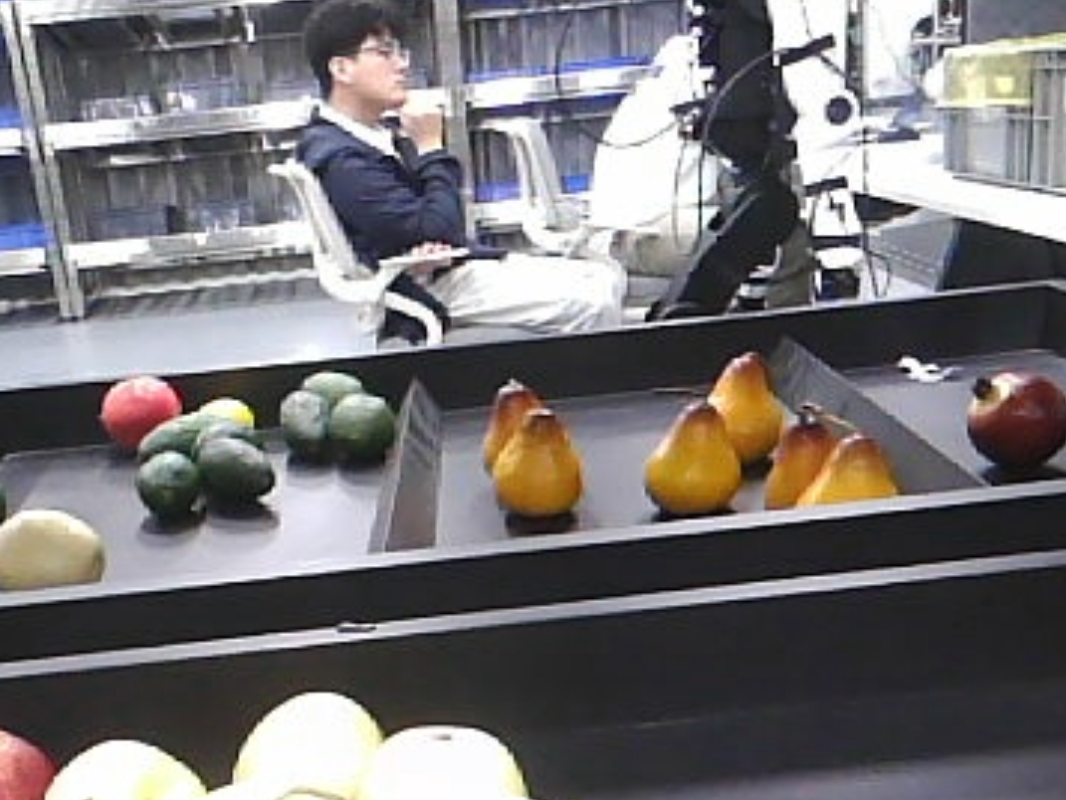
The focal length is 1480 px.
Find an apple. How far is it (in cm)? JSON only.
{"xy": [1019, 413], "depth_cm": 116.4}
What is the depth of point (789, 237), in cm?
251.2
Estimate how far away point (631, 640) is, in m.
0.822
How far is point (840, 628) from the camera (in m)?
0.825
